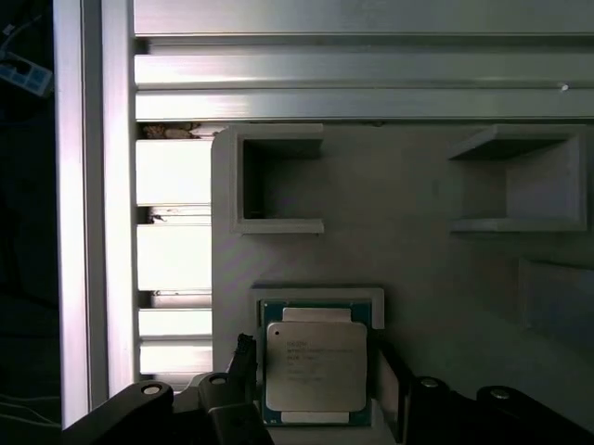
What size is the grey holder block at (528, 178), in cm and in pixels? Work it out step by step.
Real span ≈ 4.6 cm
Edge pixels: (465, 178), (586, 178)
Apparent span = 586 - 465 = 121 px
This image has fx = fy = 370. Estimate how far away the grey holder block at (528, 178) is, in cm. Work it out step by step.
Distance from the camera = focal length · real span / apparent span = 370 · 4.6 / 121 = 14.1 cm
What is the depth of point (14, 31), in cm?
98.6
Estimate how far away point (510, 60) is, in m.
0.173
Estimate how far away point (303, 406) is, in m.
0.153
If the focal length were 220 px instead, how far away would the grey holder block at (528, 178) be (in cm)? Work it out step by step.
Distance from the camera = focal length · real span / apparent span = 220 · 4.6 / 121 = 8.4 cm
